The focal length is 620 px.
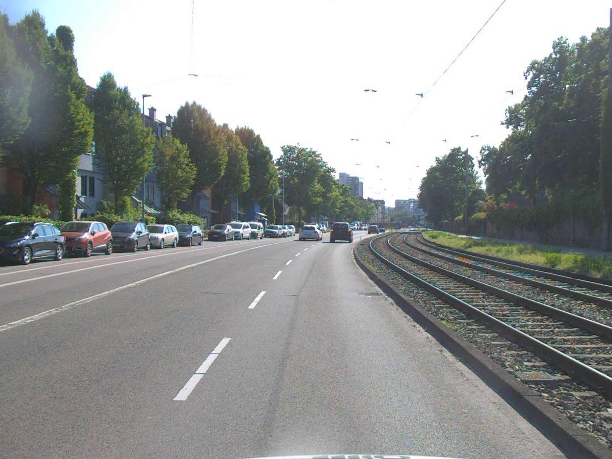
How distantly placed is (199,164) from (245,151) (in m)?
13.7

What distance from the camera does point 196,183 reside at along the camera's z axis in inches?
2443

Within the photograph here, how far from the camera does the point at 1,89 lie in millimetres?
26038

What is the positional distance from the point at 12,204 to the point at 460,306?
110 feet

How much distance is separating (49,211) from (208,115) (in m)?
31.8

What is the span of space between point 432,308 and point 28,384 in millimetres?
7176

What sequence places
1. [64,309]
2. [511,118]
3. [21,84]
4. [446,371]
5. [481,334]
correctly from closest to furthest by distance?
1. [446,371]
2. [481,334]
3. [64,309]
4. [21,84]
5. [511,118]

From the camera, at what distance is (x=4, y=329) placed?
874 cm

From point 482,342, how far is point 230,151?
65.1 m

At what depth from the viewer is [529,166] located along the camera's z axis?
5911 cm

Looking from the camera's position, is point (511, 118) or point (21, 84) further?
point (511, 118)

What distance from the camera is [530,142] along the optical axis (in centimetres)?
5766

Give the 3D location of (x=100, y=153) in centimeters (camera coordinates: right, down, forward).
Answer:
(-1460, -512, 4448)

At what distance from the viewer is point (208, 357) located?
714 centimetres

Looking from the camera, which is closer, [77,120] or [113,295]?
[113,295]

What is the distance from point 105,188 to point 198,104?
666 inches

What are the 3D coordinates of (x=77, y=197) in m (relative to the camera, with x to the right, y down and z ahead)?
(-14.76, -2.00, 40.54)

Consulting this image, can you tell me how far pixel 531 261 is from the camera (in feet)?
76.1

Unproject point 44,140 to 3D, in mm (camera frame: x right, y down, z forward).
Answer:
(-13327, -4302, 31977)

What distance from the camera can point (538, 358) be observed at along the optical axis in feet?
24.0

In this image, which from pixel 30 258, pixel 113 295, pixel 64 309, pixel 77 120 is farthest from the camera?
pixel 77 120

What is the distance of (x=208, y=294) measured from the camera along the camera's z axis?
1313 cm
